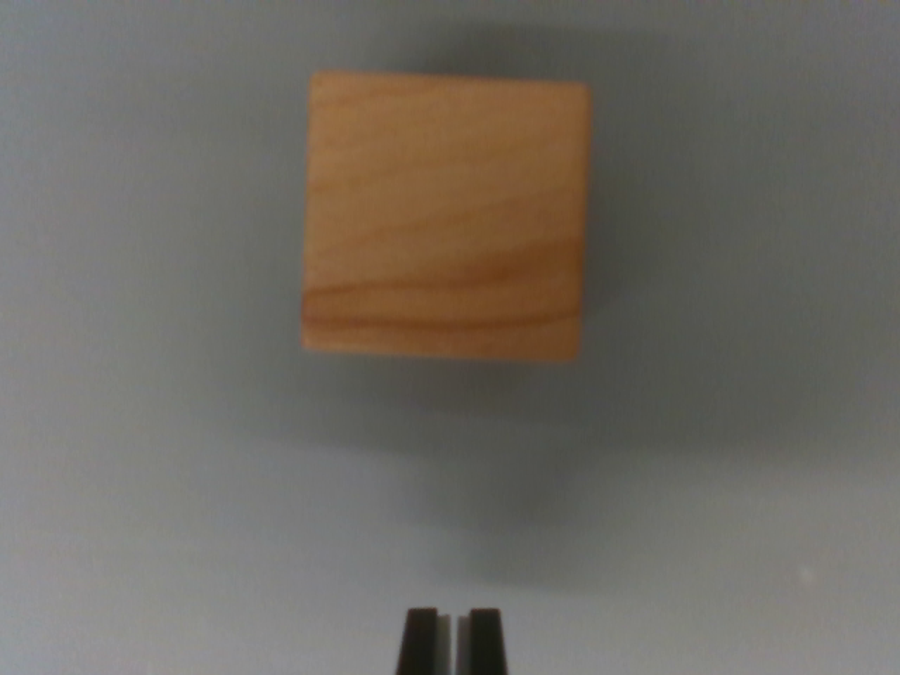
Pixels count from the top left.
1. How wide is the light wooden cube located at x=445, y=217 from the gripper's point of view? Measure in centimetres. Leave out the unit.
4.3
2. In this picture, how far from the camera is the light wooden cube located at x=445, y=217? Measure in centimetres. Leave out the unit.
13.3
